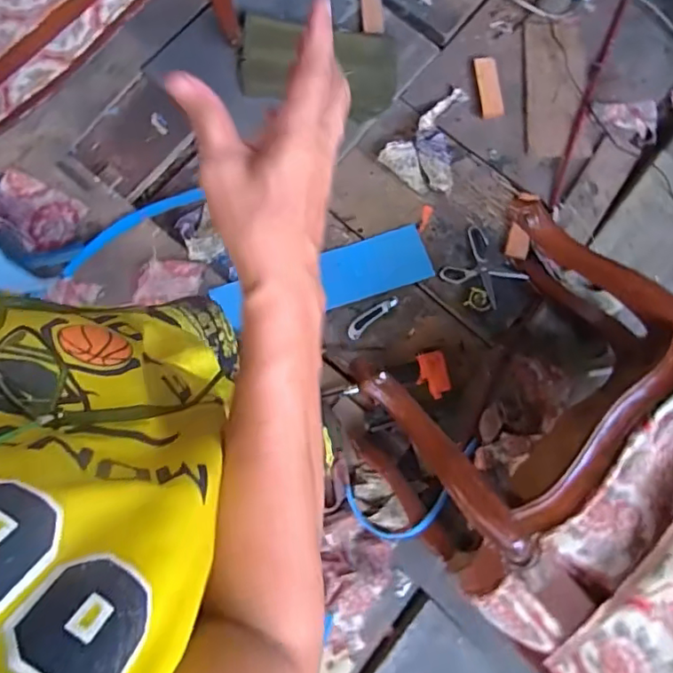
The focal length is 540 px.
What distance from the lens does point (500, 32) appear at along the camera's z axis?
1.44 m

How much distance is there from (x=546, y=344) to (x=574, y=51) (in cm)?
82.5

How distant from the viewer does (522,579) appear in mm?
781

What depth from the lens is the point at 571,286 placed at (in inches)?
52.14

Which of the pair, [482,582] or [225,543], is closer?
[225,543]

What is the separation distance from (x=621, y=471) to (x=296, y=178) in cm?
61.9

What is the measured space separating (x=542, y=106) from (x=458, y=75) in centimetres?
24.6

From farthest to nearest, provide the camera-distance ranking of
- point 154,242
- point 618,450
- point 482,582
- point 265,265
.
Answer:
1. point 154,242
2. point 482,582
3. point 618,450
4. point 265,265

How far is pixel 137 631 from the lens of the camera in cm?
21.4

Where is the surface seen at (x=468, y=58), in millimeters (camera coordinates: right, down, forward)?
(380, -810, 1424)

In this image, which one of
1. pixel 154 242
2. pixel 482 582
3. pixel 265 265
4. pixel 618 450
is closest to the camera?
pixel 265 265

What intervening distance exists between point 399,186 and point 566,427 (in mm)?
704

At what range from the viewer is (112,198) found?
1.34m

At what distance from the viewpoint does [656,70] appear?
54.15 inches

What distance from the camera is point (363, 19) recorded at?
1.37 metres

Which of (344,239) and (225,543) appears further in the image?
(344,239)

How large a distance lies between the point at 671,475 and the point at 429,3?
1299mm

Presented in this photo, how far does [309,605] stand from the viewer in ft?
1.10

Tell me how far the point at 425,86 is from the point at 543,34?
38.4 cm

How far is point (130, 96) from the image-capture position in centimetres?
141.4

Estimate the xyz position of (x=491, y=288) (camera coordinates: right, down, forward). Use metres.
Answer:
(0.384, -0.138, 1.338)

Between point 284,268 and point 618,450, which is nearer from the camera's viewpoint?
point 284,268

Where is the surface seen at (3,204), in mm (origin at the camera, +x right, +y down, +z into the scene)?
(-846, -354, 1367)
